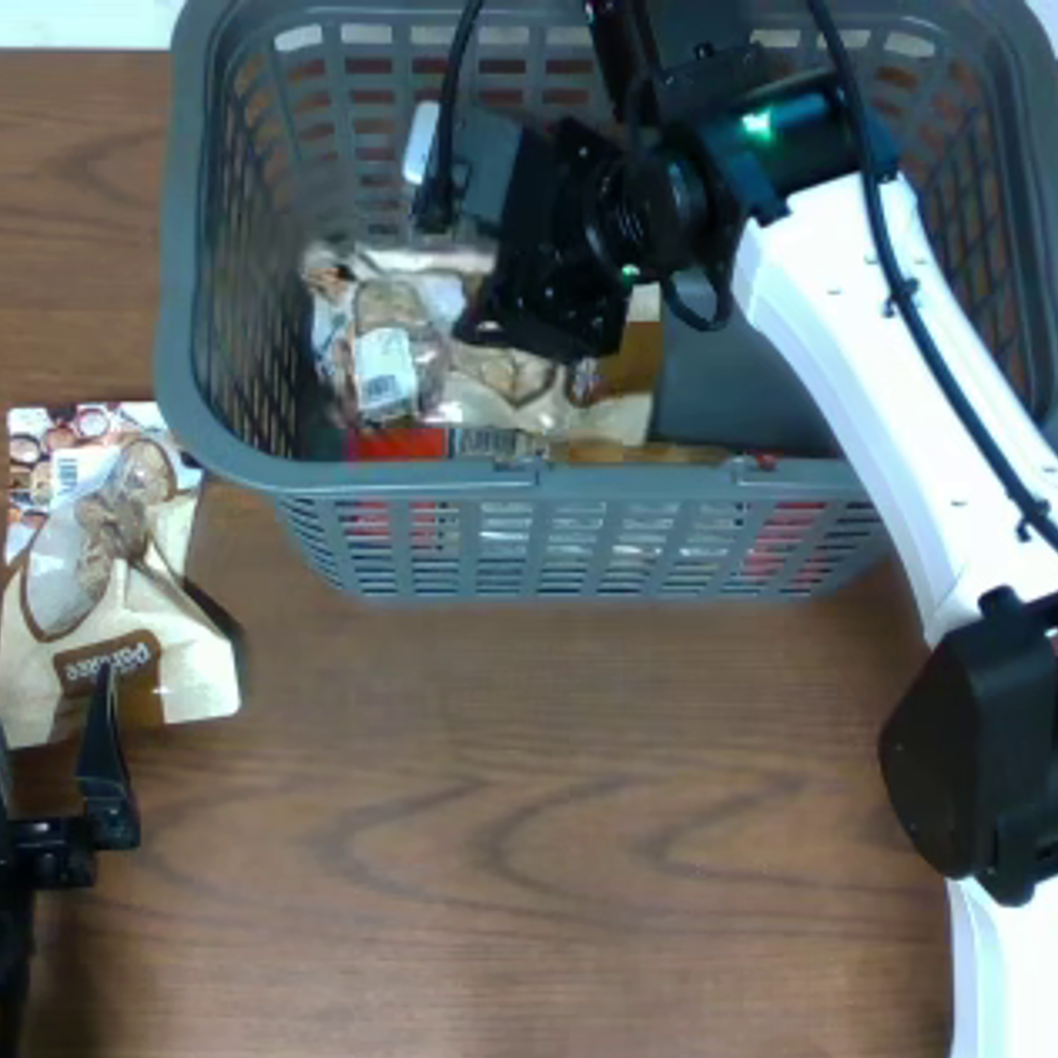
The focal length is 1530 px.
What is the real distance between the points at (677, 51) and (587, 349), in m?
0.160
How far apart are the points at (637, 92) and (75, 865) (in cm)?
43.0
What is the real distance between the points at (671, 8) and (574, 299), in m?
0.152
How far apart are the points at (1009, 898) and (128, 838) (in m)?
0.406
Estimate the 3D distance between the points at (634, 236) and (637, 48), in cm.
8.5
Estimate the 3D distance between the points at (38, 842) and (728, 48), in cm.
45.4
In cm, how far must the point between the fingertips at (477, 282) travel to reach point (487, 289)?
8.8
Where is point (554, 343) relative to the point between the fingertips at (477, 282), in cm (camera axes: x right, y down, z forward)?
3.8, 4.5, -7.0
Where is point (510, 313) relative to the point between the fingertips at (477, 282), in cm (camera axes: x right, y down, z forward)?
1.5, 3.3, -8.6
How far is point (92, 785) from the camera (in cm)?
69.8
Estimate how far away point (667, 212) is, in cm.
60.4
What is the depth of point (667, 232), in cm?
61.2
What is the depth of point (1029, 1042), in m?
0.620
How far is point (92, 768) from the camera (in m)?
0.704
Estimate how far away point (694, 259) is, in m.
0.684
